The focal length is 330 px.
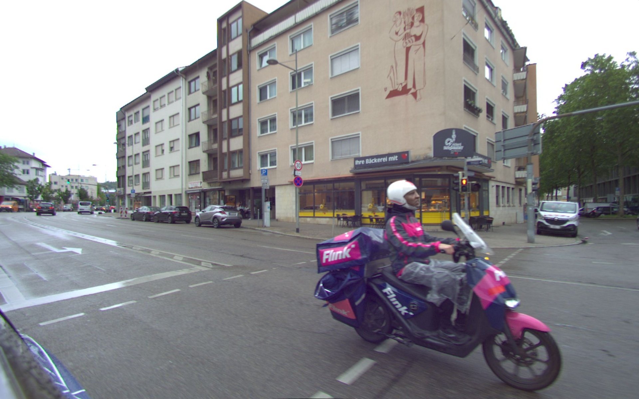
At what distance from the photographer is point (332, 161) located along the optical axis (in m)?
22.6

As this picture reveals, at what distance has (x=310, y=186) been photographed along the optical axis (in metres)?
26.3

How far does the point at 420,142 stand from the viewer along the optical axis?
18452 millimetres

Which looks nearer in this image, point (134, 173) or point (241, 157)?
point (241, 157)

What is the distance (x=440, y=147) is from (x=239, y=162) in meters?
19.0

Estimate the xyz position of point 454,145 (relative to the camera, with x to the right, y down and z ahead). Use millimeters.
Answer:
(6897, -2544, 16355)

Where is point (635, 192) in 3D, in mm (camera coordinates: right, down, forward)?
(59606, -1081, 61574)

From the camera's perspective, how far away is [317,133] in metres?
23.7

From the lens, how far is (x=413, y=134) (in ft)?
61.4

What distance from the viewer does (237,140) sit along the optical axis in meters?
29.9

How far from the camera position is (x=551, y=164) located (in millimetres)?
64658

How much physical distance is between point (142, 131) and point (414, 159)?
40.5m

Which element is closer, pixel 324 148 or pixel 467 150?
pixel 467 150

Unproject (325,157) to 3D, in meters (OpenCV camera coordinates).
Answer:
(0.74, -2.75, 23.13)

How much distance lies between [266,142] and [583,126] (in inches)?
1488

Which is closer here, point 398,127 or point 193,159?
point 398,127

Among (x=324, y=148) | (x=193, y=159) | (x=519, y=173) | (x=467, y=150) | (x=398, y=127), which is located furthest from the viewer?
(x=193, y=159)

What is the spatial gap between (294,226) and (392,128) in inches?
354

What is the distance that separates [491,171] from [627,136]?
25.5m

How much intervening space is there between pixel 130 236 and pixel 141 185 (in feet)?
113

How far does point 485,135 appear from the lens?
900 inches

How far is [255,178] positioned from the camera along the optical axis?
28481 mm

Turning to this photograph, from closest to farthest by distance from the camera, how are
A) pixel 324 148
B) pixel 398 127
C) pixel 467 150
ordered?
pixel 467 150
pixel 398 127
pixel 324 148
